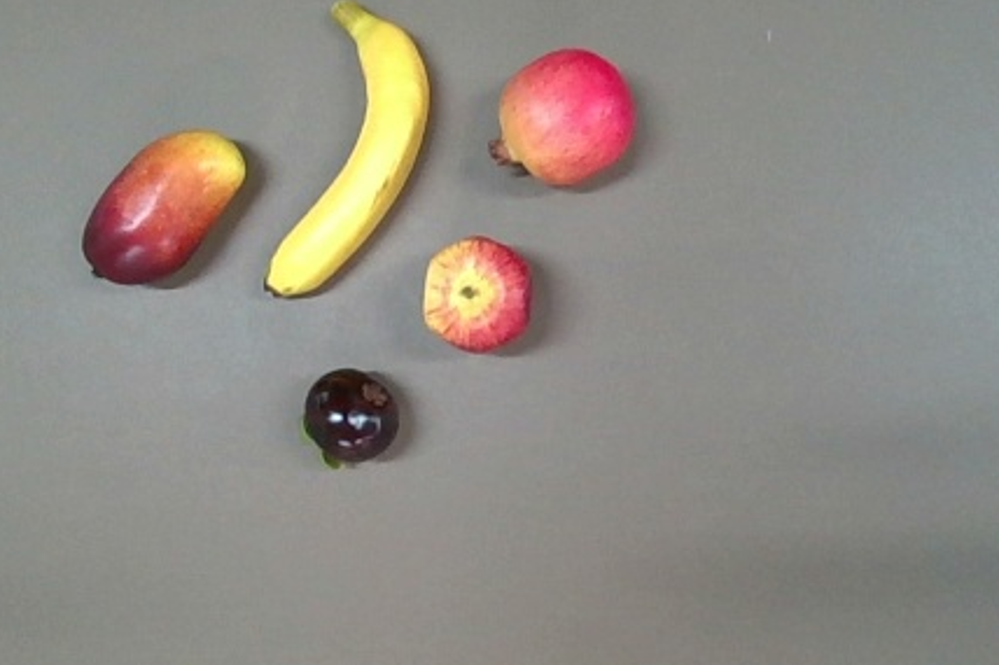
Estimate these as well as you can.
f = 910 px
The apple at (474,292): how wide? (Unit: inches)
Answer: 2.5 inches.
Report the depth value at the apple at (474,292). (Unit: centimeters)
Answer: 53.4 centimeters.
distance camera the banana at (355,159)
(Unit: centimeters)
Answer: 55.7 centimeters.
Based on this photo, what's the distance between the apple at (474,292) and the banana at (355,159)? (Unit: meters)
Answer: 0.116 meters.
